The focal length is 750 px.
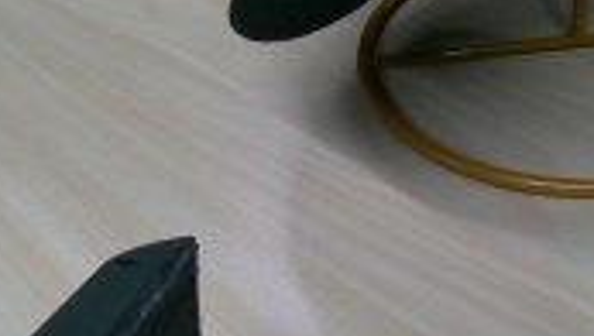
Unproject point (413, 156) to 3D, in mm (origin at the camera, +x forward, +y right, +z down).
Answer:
(242, 38, -4)

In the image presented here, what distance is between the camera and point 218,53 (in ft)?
1.006

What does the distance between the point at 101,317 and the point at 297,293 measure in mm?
133

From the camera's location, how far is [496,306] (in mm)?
193

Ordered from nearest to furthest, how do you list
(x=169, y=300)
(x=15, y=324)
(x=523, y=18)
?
(x=169, y=300) < (x=15, y=324) < (x=523, y=18)

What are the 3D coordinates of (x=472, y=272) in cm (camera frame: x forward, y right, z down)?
(20.3, 4.9, 2.9)

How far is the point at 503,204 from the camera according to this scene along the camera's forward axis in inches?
8.64

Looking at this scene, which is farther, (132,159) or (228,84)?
(228,84)

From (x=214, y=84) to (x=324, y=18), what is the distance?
5.01 inches

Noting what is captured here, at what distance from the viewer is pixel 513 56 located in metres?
0.273

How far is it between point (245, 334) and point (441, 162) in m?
0.083

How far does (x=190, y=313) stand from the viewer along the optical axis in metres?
0.096

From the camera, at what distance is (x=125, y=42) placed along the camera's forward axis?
32.4 centimetres

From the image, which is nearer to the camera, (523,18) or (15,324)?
(15,324)

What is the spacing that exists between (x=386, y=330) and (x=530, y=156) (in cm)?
7.9

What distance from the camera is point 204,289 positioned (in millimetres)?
216

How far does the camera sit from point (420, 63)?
0.907 ft

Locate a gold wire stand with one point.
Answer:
(585, 60)
